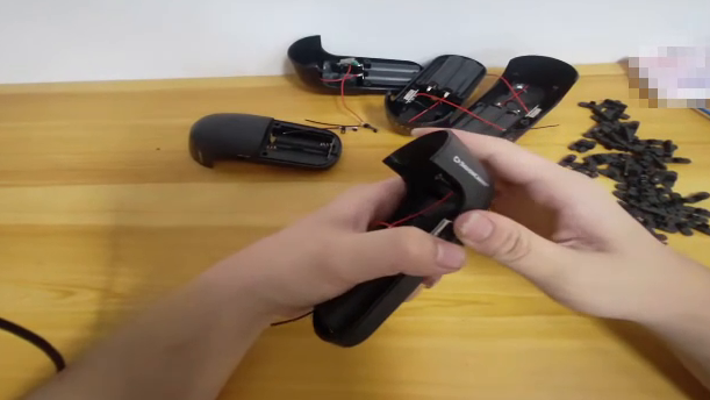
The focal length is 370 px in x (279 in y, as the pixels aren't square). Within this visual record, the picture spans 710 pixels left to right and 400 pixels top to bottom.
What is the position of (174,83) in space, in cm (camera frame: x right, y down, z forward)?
(-20.1, -17.1, 39.4)

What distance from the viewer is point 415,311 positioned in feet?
0.853

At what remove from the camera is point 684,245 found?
27.6 centimetres

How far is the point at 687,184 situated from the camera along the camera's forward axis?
0.298 meters

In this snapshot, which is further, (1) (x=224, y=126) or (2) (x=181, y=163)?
(2) (x=181, y=163)

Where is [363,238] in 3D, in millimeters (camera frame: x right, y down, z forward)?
(3, 20, 149)

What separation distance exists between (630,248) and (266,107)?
32.9 cm

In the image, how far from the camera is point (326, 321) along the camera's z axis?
172 mm

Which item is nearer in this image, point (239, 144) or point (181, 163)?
point (239, 144)

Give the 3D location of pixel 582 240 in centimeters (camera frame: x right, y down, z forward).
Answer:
(10.1, 2.3, 17.0)

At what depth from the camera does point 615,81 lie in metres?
0.365

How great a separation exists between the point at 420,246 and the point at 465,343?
0.494 ft

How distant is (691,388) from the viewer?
0.751ft

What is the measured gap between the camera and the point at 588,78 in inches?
14.58

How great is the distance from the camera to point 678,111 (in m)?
0.337

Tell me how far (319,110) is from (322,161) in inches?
3.61

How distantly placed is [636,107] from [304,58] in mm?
318

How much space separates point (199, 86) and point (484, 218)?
14.46 inches

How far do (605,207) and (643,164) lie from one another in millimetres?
194

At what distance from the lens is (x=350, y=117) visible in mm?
358
